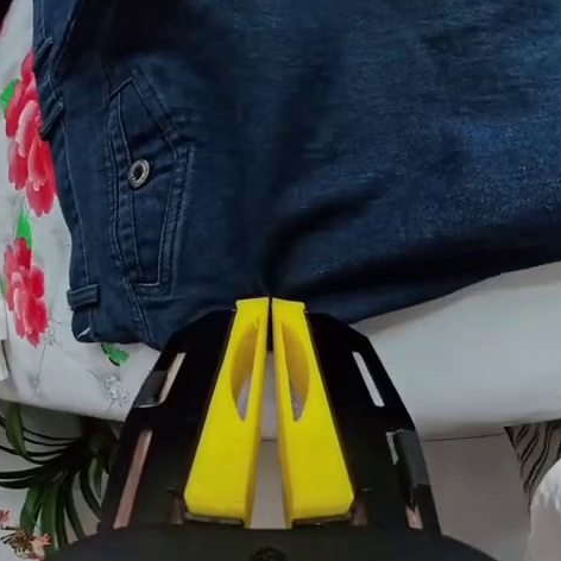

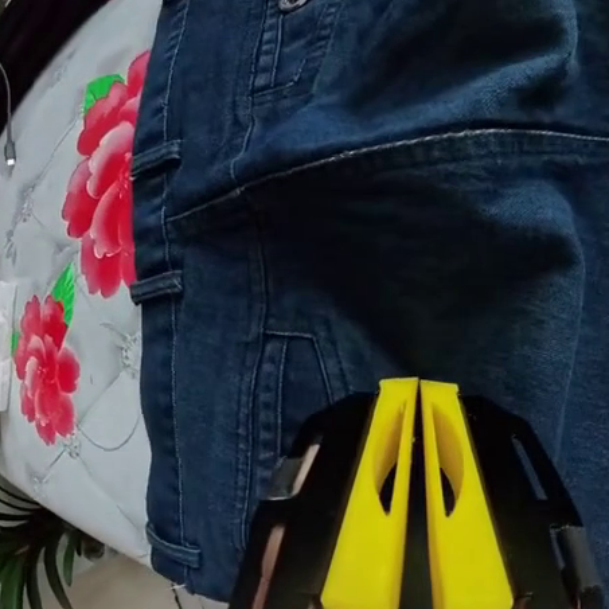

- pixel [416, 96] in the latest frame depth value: 159 mm
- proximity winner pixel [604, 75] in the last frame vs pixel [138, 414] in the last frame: Pixel [604, 75] in the last frame
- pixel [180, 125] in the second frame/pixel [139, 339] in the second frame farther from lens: Pixel [139, 339] in the second frame
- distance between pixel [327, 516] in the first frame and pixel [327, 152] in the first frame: 167 mm
